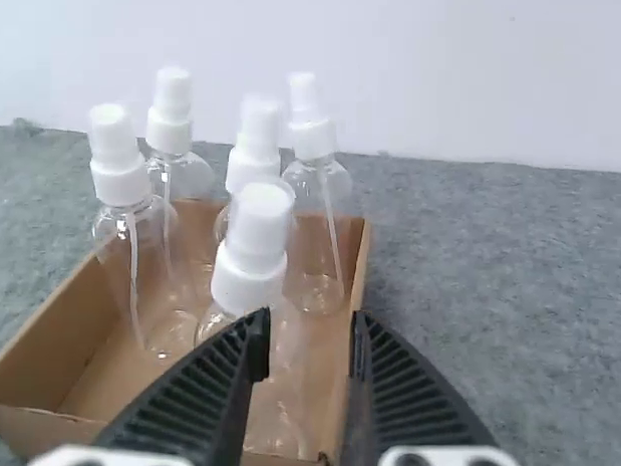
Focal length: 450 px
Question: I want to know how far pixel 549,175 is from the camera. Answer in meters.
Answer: 0.447

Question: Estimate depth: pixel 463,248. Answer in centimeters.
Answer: 36.8

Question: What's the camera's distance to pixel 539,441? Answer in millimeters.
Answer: 244

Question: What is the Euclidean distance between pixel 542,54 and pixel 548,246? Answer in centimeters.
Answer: 16.8

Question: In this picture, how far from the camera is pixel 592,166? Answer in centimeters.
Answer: 44.7

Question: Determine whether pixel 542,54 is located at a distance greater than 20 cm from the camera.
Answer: yes

